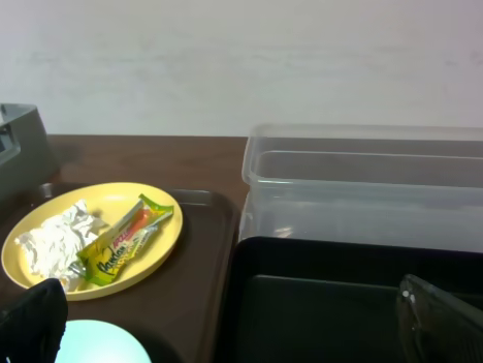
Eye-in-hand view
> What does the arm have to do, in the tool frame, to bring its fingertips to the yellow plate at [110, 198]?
left by 14.8 cm, then down by 12.3 cm, then forward by 31.2 cm
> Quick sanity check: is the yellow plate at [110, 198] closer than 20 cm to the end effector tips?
no
